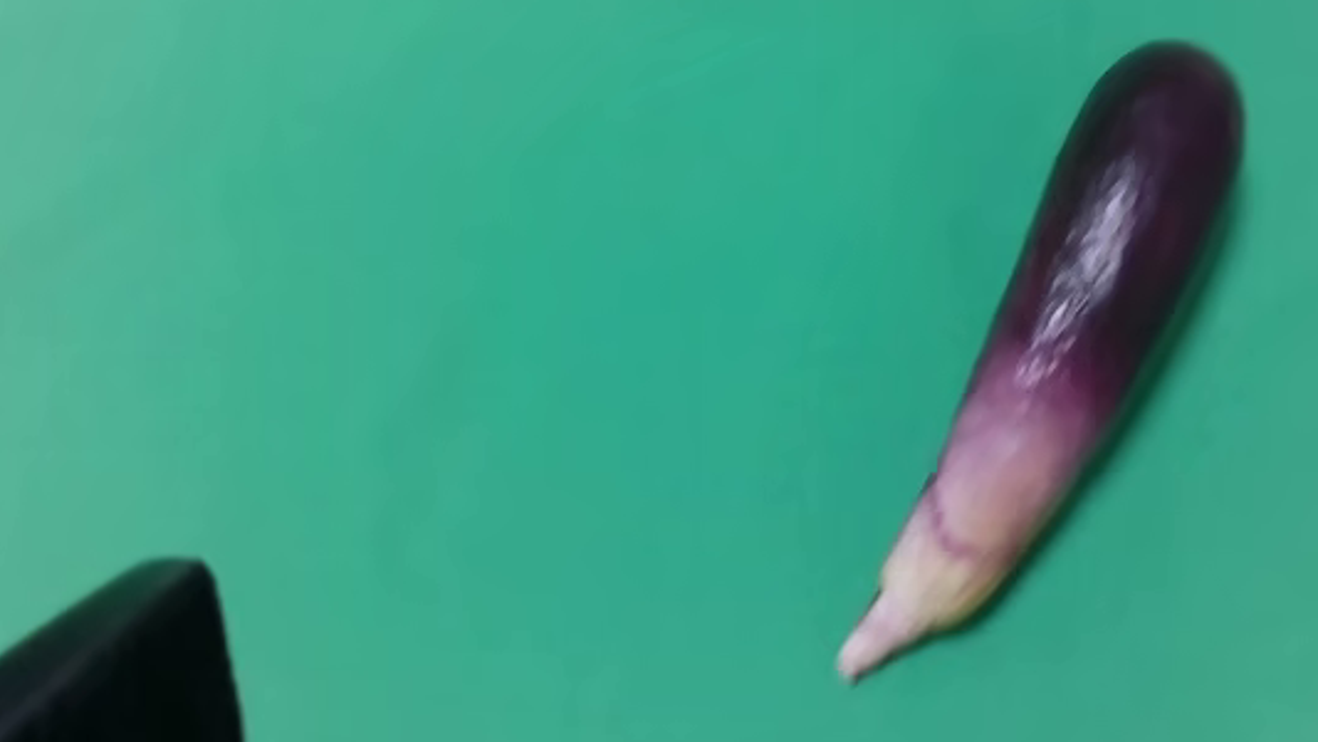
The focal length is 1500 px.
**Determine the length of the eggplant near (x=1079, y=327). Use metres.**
0.15

